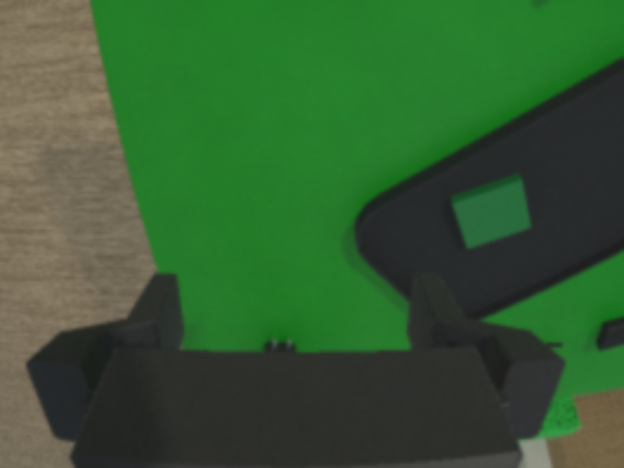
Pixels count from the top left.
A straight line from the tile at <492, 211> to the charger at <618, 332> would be 25.3 cm long.
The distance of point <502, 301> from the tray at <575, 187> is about 13.0 cm.
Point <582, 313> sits 45.5 cm from the camera.
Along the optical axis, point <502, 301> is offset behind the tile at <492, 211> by 8.5 cm.
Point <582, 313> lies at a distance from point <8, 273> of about 155.0 cm.
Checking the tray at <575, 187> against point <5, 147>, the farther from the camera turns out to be point <5, 147>.
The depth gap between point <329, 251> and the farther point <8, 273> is 104.0 cm.
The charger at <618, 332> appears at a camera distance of 45.9 cm.
